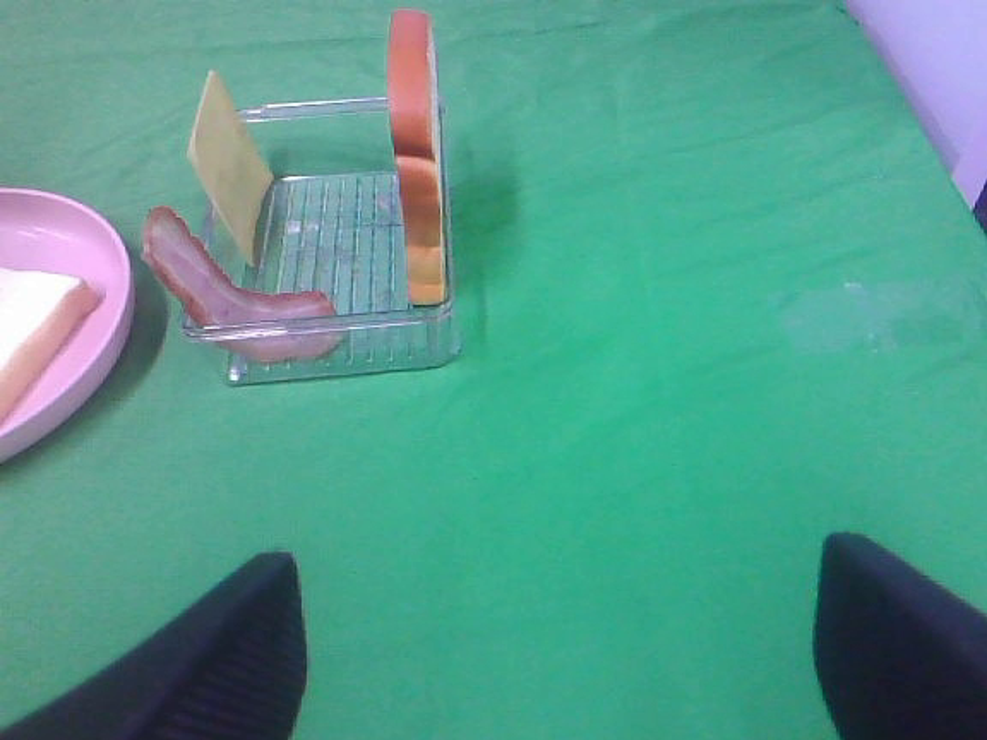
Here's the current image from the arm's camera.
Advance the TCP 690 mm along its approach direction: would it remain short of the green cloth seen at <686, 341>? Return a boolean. False
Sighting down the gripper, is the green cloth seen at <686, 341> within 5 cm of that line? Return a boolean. False
